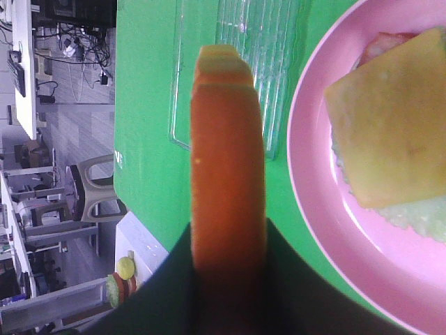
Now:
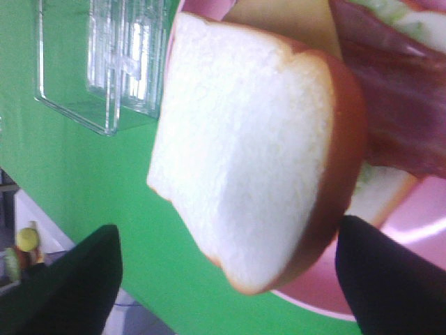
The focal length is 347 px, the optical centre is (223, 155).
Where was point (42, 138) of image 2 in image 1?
[161, 173]
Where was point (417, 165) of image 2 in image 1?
out of view
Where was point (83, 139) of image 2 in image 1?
hidden
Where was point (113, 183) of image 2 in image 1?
hidden
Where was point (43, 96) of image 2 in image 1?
[176, 138]
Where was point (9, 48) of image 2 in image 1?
[137, 99]
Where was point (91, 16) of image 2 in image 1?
hidden
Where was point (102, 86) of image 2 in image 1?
hidden
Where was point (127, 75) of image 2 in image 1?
hidden
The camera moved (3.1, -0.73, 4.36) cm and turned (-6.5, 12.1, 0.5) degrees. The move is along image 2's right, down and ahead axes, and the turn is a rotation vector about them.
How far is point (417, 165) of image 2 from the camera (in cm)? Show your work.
Same point in image 1: out of view, so can't triangulate
Estimated depth ≈ 13.9 cm
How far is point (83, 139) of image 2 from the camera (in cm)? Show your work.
Same point in image 1: hidden, so can't triangulate
Estimated depth ≈ 38.9 cm
